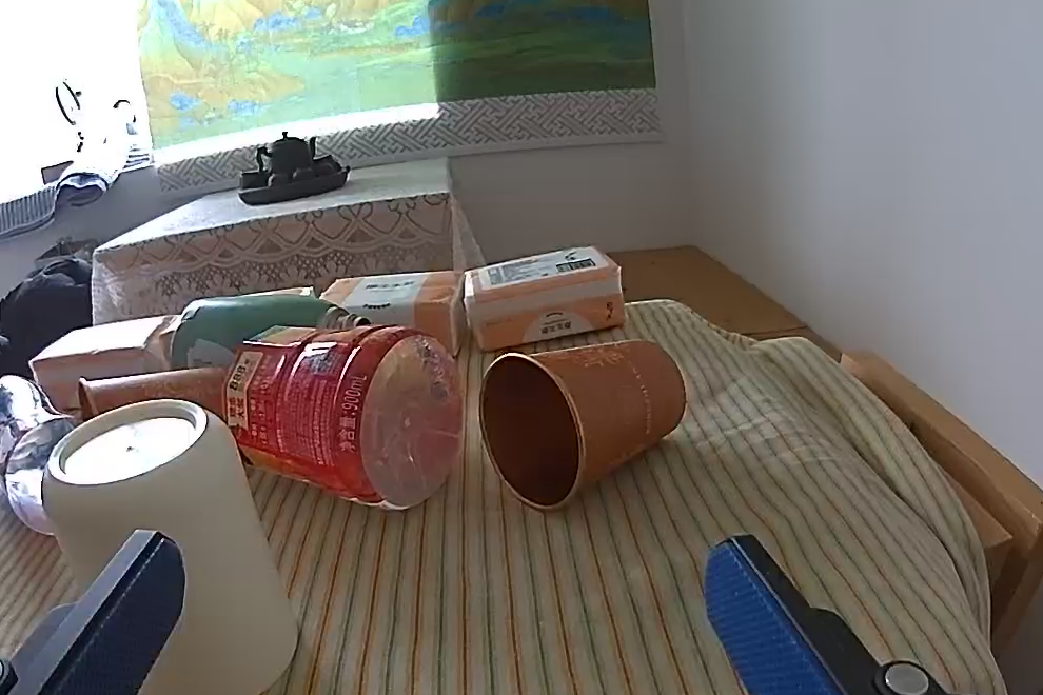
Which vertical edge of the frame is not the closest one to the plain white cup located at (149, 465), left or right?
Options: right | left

right

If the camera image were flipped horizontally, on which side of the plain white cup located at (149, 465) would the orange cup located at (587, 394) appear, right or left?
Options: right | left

left

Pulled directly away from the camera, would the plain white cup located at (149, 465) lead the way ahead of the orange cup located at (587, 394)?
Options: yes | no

no

